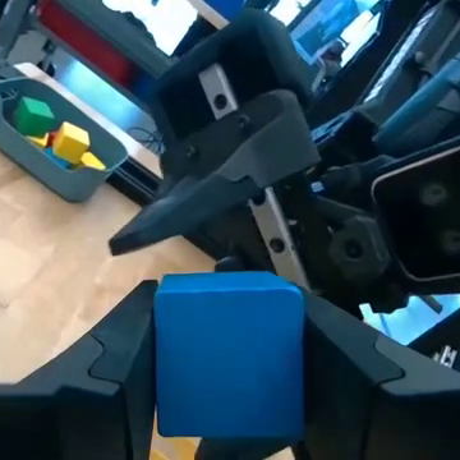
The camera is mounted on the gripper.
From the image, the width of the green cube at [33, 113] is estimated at 4.1 cm.
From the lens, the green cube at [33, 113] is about 43.8 cm away.
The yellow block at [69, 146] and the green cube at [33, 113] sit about 5.0 cm from each other.
